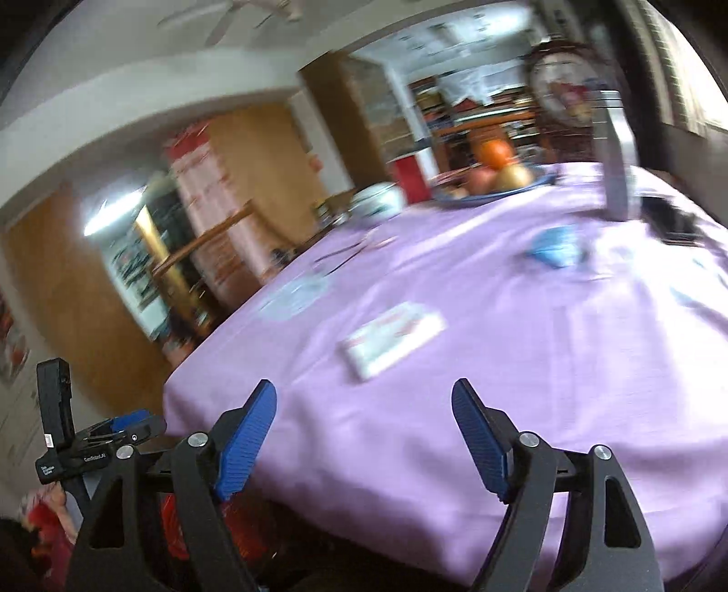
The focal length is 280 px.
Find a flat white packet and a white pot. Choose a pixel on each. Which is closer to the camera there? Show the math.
Flat white packet: pixel (391, 339), depth ≈ 28.1 cm
White pot: pixel (378, 198), depth ≈ 65.7 cm
Compare the depths: 28.1 < 65.7
Closer: flat white packet
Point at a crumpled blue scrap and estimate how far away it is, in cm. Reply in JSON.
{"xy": [555, 247], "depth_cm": 27.3}
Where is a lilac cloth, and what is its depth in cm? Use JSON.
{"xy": [523, 364], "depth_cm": 20.0}
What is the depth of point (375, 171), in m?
2.379
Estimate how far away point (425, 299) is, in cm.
33.2
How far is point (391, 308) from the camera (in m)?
0.342
